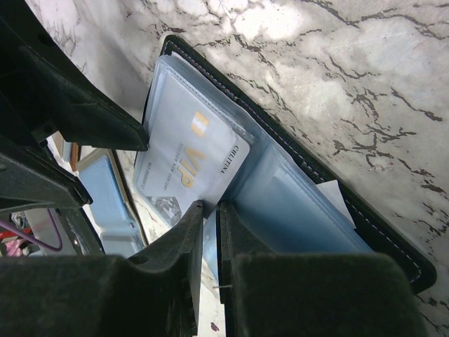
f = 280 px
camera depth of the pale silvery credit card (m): 0.138
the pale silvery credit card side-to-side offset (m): left: 0.011
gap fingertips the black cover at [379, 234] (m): 0.080
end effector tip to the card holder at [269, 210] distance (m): 0.036
